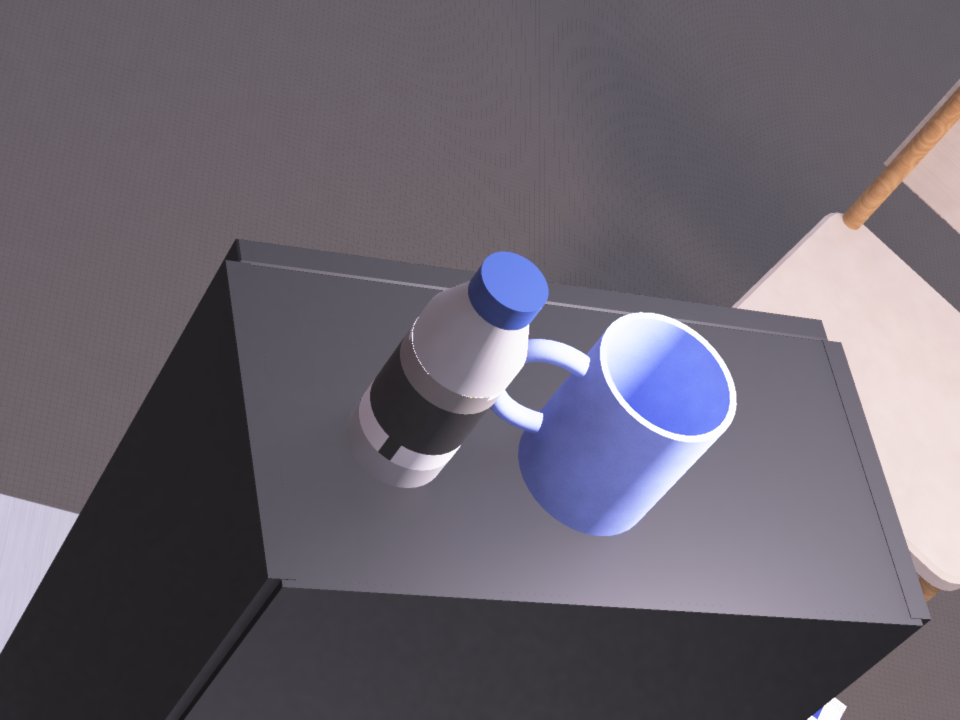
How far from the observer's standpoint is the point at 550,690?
0.99m

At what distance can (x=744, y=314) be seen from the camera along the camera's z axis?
1.07 m

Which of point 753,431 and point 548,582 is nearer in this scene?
point 548,582

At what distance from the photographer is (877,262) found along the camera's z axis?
2.80m

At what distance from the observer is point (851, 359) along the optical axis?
266.0cm

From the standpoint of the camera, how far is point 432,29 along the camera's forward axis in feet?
11.14

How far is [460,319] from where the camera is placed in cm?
84.2

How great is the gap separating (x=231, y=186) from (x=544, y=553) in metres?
2.14

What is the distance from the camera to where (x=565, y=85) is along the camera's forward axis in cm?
346.1

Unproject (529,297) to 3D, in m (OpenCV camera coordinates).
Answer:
(0.020, -0.025, 0.835)

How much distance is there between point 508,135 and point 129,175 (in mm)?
677

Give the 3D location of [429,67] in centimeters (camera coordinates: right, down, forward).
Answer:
(-8.1, -46.9, 333.9)

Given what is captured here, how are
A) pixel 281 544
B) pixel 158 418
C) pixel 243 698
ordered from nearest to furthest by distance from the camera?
pixel 281 544 → pixel 243 698 → pixel 158 418

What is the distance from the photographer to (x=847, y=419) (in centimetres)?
106.2

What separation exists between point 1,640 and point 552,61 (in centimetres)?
219.0

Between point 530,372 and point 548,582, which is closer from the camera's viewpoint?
point 548,582

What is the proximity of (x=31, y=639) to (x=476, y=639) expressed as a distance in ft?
1.14
